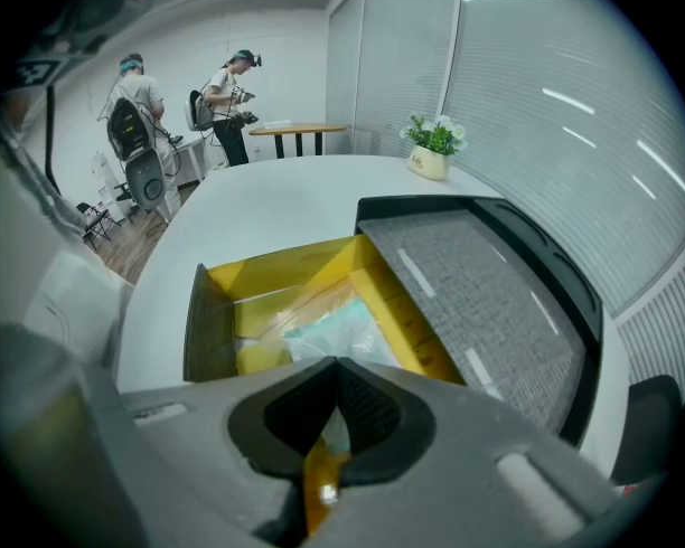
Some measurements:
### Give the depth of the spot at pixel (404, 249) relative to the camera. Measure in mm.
Roughly 110 millimetres.

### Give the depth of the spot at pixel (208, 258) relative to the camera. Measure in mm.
Roughly 178 millimetres.

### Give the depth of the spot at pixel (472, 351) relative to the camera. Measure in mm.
Roughly 67 millimetres.

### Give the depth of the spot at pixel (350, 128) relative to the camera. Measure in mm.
Roughly 1536 millimetres.

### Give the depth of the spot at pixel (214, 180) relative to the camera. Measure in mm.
Roughly 349 millimetres.

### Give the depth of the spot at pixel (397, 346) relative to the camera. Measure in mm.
Roughly 123 millimetres.

